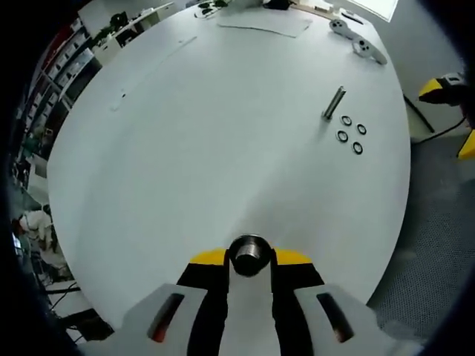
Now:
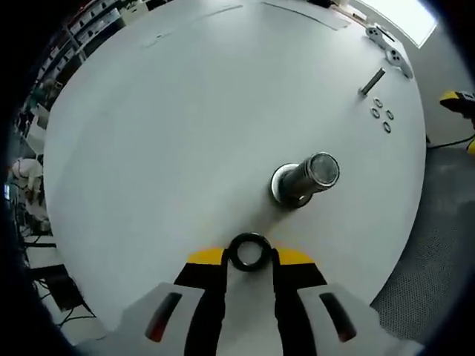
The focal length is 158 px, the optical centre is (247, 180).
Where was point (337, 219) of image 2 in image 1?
hidden
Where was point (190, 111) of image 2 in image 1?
[162, 191]
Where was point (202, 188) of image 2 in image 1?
[186, 254]
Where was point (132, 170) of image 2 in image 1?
[134, 242]
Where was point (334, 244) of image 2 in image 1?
hidden
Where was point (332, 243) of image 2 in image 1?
hidden
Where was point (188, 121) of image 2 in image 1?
[163, 200]
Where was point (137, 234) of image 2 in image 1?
[151, 288]
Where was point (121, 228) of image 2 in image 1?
[138, 284]
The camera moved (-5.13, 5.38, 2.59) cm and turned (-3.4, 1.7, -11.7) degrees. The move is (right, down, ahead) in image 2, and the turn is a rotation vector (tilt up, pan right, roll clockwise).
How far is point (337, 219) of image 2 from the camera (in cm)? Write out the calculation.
In image 1: hidden, so can't triangulate
Depth by eye ≈ 13.0 cm
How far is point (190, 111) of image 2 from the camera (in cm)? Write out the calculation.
In image 1: (162, 191)
Lens distortion: too large to triangulate
Depth by eye ≈ 14.8 cm
